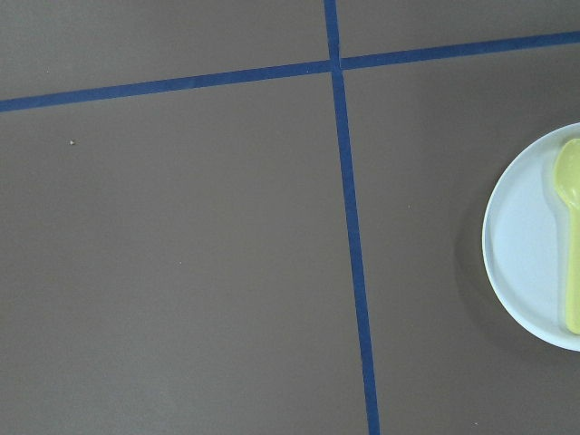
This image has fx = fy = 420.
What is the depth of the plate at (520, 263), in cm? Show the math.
Physical size ~ 15.7 cm
Edges: (531, 144), (531, 333)
Size in pixels = 333 - 144 = 189 px
Depth = focal length * physical size / size in pixels = 420 * 15.7 / 189 = 34.9 cm
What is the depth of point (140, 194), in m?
0.37
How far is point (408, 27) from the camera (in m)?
0.35
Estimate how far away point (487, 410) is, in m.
0.37
